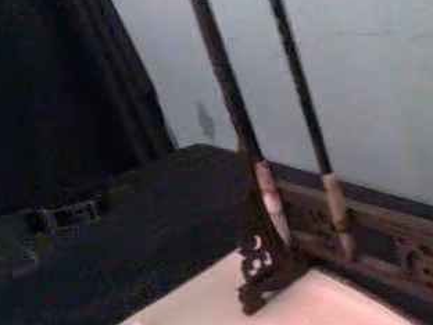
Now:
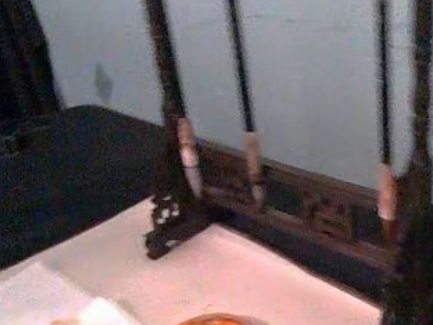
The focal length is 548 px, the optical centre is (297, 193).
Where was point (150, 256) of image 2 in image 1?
[245, 311]
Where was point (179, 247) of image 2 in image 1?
[275, 300]
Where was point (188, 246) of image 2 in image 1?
[284, 298]
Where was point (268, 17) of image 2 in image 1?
[351, 33]
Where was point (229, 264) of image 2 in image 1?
[328, 318]
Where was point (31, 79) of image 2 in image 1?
[143, 125]
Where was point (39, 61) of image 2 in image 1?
[148, 107]
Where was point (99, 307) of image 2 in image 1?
out of view
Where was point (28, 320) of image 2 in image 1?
out of view
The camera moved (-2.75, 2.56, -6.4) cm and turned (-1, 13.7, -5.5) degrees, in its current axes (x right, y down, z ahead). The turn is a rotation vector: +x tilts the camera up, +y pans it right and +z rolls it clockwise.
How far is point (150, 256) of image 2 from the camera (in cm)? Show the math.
Match in image 1: (245, 311)
Lens distortion: small
Corrected for the turn = (245, 311) rotated by (1, -13.7, 5.5) degrees = (96, 295)
Parallax in x = 96 − 150 = -54 px
Pixels from centre = 96 − 297 = -201 px
Depth = (focal length × move right − pixels from centre × move ahead) ÷ parallax = (548 × (-2.75) − (-201) × (-6.4)) ÷ (-54) = (-1507 − 1286.4) ÷ (-54) = -2793.4 ÷ (-54) = 51.7 cm
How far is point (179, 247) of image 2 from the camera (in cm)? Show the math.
Match in image 1: (275, 300)
Lens distortion: small
Corrected for the turn = (275, 300) rotated by (1, -13.7, 5.5) degrees = (130, 285)
Parallax in x = 130 − 179 = -49 px
Pixels from centre = 130 − 297 = -167 px
Depth = (focal length × move right − pixels from centre × move ahead) ÷ parallax = (548 × (-2.75) − (-167) × (-6.4)) ÷ (-49) = (-1507 − 1068.8) ÷ (-49) = -2575.8 ÷ (-49) = 52.6 cm
